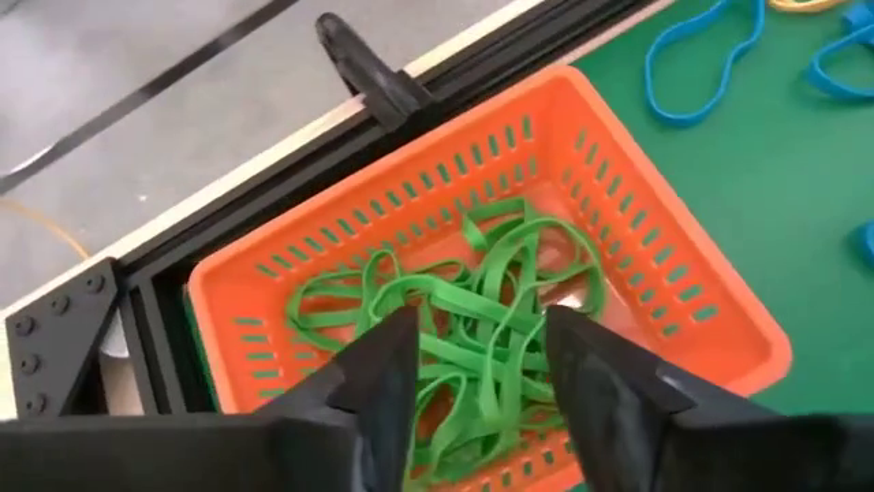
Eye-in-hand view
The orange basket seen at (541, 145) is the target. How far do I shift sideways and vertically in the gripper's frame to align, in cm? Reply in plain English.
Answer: To center the orange basket seen at (541, 145) on the tool axis, the gripper moves 2.9 cm to the right and 3.5 cm up.
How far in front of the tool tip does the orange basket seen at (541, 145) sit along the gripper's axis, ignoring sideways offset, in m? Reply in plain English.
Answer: Ignoring sideways offset, the orange basket seen at (541, 145) is ahead of the fingertips along the gripper's axis by 0.080 m.
